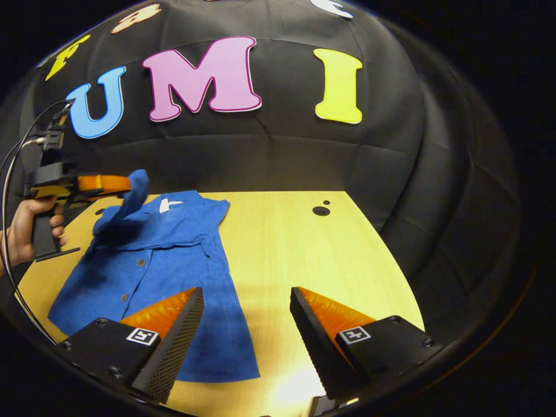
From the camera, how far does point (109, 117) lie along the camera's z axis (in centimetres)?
38.6

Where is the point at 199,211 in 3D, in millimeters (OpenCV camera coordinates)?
(-240, 8, 537)

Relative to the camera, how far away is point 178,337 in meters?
0.07

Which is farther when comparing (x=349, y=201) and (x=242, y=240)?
(x=349, y=201)

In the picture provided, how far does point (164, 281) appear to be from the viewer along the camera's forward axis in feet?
1.01

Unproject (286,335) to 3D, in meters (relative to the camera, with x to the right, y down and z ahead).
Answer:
(0.028, 0.238, 0.243)

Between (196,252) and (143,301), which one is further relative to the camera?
(196,252)

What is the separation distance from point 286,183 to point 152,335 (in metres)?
0.66

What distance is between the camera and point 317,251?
435 mm

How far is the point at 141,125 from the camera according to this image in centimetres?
45.6

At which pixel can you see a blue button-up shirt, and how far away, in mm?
(149,261), 342 mm

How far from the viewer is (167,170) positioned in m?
0.59

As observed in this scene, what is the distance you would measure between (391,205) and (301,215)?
51.5 centimetres

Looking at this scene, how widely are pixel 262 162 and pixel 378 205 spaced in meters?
0.57

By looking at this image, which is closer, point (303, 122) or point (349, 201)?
point (303, 122)

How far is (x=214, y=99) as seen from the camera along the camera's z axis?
45.3 centimetres

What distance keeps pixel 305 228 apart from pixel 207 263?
0.28m

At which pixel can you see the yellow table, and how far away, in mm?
[323,255], 425 mm

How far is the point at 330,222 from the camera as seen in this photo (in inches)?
21.59
